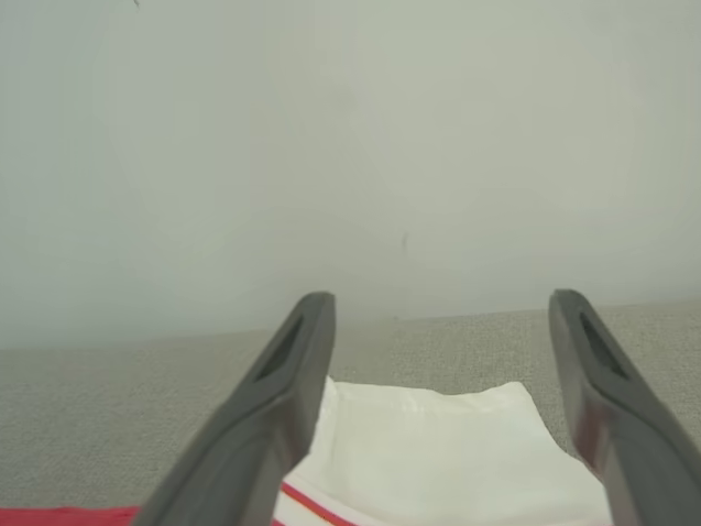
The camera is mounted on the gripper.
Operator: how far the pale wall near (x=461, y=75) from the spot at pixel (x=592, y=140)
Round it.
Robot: about 5 inches
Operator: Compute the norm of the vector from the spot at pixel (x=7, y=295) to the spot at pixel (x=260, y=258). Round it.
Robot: about 12 inches
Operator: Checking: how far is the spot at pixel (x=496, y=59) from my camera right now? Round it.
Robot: about 16 inches
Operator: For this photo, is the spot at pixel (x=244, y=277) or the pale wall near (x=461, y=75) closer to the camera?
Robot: the pale wall near (x=461, y=75)
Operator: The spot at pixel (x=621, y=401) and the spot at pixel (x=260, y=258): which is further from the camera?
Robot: the spot at pixel (x=260, y=258)
